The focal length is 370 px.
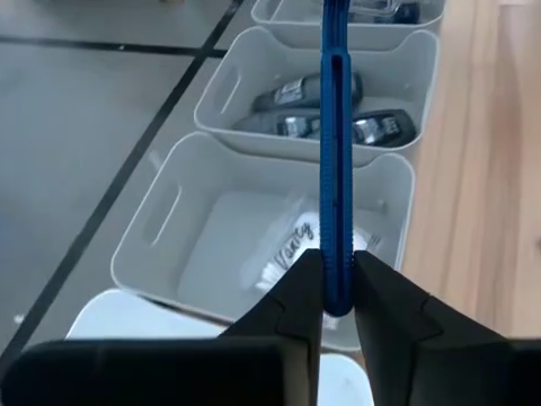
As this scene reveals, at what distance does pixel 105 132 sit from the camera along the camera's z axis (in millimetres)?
1824

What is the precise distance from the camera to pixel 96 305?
25.4cm

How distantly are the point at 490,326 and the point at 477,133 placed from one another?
0.183m

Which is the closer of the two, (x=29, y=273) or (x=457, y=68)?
(x=457, y=68)

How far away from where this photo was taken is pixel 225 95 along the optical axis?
36.4cm

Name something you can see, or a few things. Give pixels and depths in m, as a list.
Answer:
- bins [269, 214]: 0.341 m
- razor [335, 148]: 0.109 m

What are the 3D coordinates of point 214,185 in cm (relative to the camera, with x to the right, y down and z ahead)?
(-5.2, -1.7, 35.6)

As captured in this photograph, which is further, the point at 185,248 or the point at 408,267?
the point at 185,248

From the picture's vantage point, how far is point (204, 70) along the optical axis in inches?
74.60

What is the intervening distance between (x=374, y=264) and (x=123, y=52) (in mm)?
2397

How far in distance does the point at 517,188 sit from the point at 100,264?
1423 millimetres

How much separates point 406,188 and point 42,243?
1651mm

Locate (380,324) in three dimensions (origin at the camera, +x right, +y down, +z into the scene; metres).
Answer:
(0.022, 0.025, 0.072)

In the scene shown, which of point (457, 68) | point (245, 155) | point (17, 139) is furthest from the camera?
point (17, 139)

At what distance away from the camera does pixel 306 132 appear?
343 millimetres

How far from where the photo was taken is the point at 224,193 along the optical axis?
0.366m

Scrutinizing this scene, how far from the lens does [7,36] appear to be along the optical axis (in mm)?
2553

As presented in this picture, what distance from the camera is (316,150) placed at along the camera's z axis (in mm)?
281
